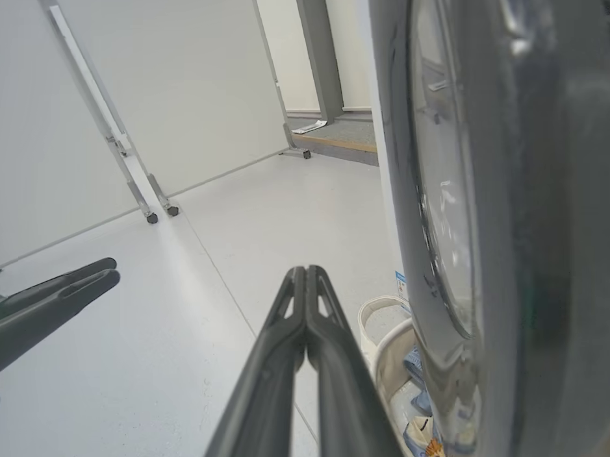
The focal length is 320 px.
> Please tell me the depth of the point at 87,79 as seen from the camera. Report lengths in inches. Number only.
60.4
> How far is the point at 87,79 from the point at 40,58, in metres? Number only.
0.194
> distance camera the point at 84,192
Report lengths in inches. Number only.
65.3
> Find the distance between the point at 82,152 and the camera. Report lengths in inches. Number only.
63.9
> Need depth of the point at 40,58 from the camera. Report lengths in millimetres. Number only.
1408
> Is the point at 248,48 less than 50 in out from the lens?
no
